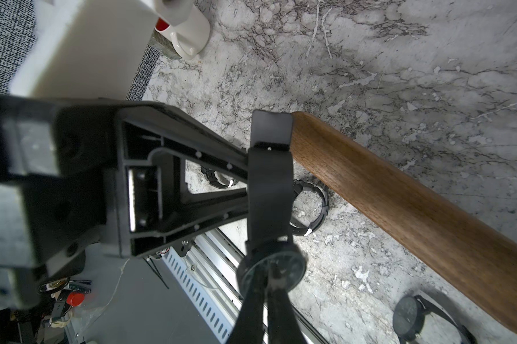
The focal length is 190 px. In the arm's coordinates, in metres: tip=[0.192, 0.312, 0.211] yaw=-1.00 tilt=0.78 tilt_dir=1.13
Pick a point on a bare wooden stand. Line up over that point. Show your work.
Bare wooden stand: at (492, 256)
Where the gripper would land: (333, 230)
Gap right in the image ≈ 0.123 m
Gap up in the image ≈ -0.001 m
Image right, in the arm's axes = (cos(yaw), sin(yaw)) = (cos(-1.00), sin(-1.00)) = (0.540, -0.841)
Image up, in the arm's axes = (-sin(yaw), cos(yaw)) = (0.841, 0.540)
Move = gap right × image right + gap up × image up = 0.123 × (0.540, -0.841) + (-0.001) × (0.841, 0.540) = (0.066, -0.104) m
Goal = tip + move = (0.192, 0.312) + (0.066, -0.104) = (0.258, 0.208) m
Length of the move = √(0.066² + (-0.104)²) = 0.123 m
Lined up before the move (within 0.02 m)? 0.123 ≥ 0.02, so no
